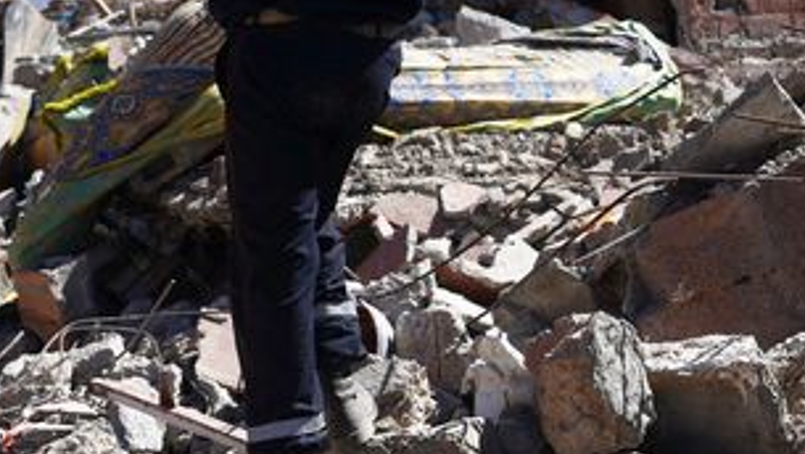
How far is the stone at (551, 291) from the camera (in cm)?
395.9
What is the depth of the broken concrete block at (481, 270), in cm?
431.2
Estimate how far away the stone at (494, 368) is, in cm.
315.4
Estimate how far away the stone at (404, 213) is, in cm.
512.9
